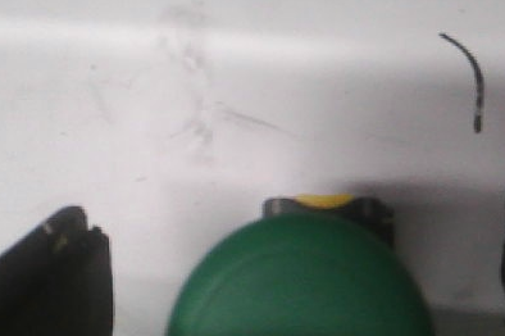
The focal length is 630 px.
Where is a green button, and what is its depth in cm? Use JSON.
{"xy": [303, 308], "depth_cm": 8.6}
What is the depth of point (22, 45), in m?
0.184
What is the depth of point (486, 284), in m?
0.157
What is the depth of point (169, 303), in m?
0.165
